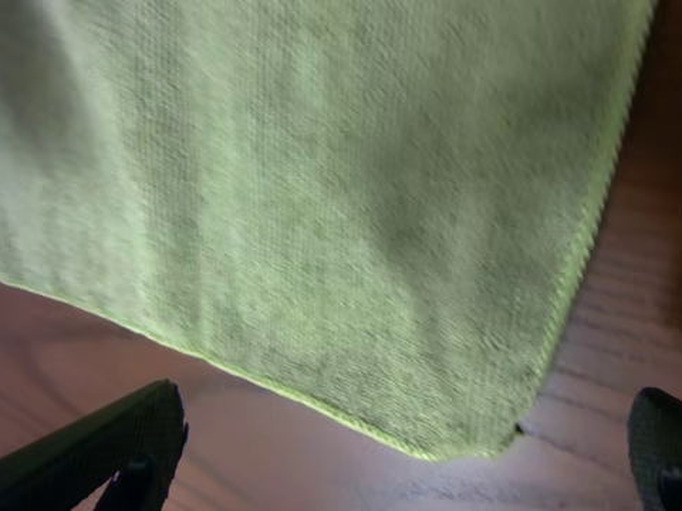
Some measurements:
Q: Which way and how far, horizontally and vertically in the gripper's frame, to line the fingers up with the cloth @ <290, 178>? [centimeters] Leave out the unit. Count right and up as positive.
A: (-3.5, 3.3)
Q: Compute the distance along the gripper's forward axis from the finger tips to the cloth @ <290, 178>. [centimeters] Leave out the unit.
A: 6.7
